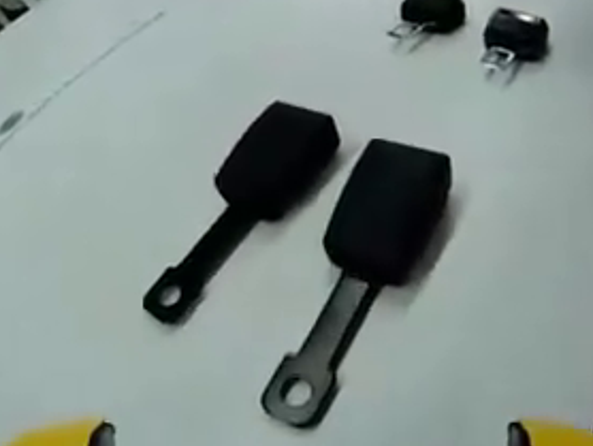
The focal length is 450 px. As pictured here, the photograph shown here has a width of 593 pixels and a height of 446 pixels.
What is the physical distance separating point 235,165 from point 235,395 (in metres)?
0.136

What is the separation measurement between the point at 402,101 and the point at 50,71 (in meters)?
0.471

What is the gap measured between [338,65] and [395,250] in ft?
0.682

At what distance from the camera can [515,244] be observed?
22.3cm

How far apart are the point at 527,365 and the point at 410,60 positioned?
0.843 feet

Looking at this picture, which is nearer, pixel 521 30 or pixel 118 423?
pixel 118 423

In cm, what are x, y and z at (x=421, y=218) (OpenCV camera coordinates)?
(6.2, -0.2, 21.7)

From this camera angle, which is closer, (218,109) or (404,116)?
(404,116)

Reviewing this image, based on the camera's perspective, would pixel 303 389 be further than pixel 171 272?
No

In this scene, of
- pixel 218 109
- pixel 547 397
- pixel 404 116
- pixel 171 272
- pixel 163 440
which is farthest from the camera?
pixel 218 109

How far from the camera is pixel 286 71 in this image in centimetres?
37.0

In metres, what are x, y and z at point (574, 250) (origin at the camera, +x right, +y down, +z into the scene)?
(0.150, 0.016, 0.211)

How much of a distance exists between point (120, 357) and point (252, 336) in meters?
0.079

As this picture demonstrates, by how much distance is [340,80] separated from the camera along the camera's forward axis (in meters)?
0.347

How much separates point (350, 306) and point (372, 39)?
0.860 ft

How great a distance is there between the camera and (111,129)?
1.244 ft

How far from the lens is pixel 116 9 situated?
0.603 metres

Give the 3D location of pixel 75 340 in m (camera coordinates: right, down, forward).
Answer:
(-0.135, 0.073, 0.247)

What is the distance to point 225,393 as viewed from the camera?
210mm

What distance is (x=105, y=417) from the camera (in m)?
0.213

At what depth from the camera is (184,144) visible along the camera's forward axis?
13.36 inches

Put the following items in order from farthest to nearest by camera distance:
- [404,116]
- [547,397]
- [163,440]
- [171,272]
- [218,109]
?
[218,109]
[404,116]
[171,272]
[163,440]
[547,397]

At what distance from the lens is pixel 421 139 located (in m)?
0.286
